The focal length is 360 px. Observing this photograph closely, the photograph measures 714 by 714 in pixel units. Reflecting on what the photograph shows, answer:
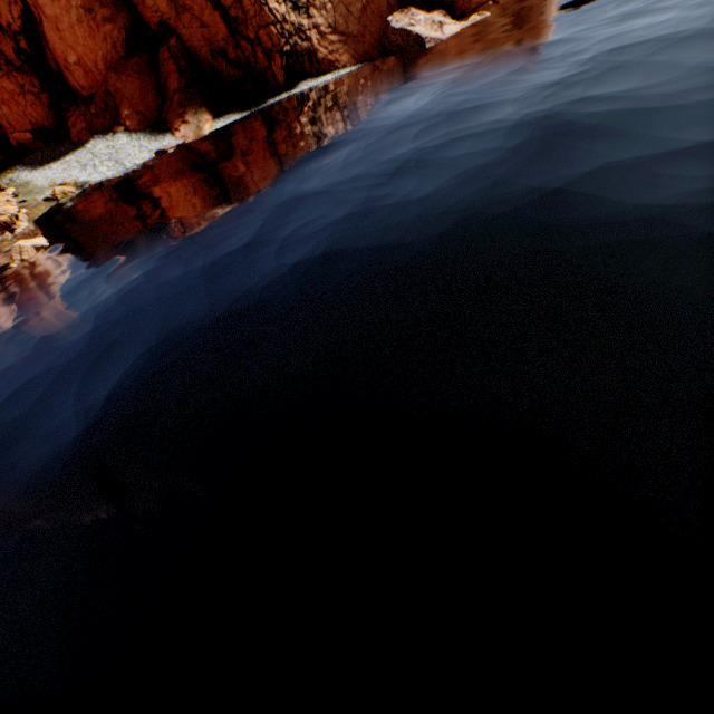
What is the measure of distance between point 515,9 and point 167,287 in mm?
42254

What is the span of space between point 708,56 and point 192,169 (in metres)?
28.9

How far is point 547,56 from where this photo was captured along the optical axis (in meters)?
20.9

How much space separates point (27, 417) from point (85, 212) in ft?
72.1

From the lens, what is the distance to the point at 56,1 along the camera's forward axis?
34.3m

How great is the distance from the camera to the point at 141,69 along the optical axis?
36.2 m

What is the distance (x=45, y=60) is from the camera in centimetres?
4053

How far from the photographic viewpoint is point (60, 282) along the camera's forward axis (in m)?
17.7

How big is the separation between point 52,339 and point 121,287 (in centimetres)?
321

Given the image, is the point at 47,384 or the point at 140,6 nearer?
the point at 47,384

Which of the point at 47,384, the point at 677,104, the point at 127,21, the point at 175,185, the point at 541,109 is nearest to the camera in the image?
the point at 47,384

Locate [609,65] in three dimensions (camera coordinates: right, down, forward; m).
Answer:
(12.18, -14.06, 17.20)

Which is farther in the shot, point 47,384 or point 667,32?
point 667,32

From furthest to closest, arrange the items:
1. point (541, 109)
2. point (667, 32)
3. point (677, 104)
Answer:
point (667, 32), point (541, 109), point (677, 104)

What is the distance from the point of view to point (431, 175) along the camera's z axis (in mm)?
14398

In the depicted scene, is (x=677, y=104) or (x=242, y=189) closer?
(x=677, y=104)

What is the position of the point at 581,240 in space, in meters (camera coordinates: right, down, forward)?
(5.87, -3.04, 9.32)

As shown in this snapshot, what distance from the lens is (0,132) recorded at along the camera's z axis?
44.1 metres

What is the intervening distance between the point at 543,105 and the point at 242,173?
16.5 m

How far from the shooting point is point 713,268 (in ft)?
24.9

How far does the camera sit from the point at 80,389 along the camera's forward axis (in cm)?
1091

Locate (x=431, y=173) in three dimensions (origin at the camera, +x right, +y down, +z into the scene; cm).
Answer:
(302, -747, 1454)

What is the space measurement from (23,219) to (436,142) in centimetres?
3262
